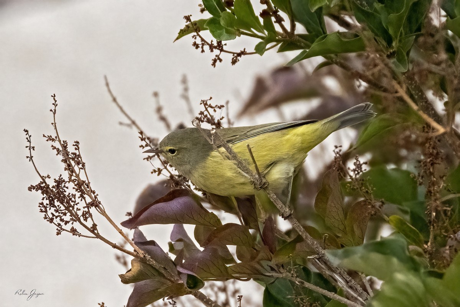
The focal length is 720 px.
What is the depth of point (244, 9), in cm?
32.7
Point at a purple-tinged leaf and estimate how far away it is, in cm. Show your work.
Position in the image: (174, 212)
Endpoints: (121, 223), (215, 214)
Apparent size = √((215 - 121)² + (223 - 214)²) = 94 px
Physical size ≈ 4.2 cm
Depth = focal length × physical size / apparent size = 720 × 4.2 / 94 = 32.2 cm
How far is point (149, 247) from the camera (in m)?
0.313
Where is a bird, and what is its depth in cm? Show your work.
Position in the image: (263, 145)
Endpoints: (147, 152), (375, 113)
Apparent size = √((375 - 147)² + (152 - 113)²) = 231 px
Physical size ≈ 14.1 cm
Depth = focal length × physical size / apparent size = 720 × 14.1 / 231 = 43.9 cm
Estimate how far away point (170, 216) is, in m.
0.323
